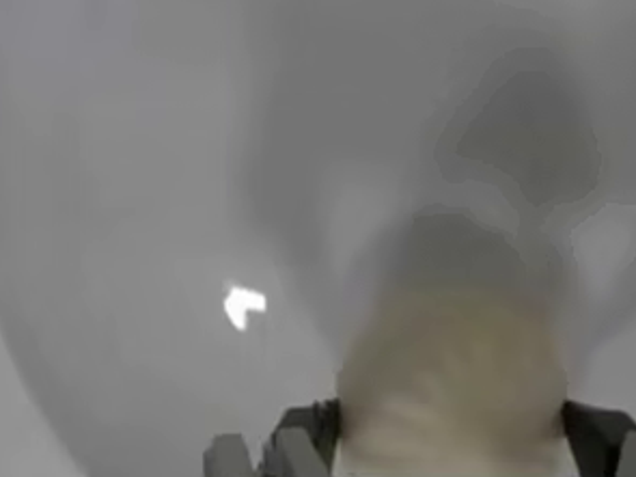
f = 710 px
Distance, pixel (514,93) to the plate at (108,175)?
Somewhere around 5.4 in.
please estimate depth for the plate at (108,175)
The depth is 9.6 in.
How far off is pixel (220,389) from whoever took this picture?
Pixel (220,389) sits about 10.1 in away.
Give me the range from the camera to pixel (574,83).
It's about 9.1 in away.
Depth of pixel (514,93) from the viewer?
Maybe 9.2 in.
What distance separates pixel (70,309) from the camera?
Maybe 9.7 in.
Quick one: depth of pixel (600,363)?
Roughly 9.5 in from the viewpoint.
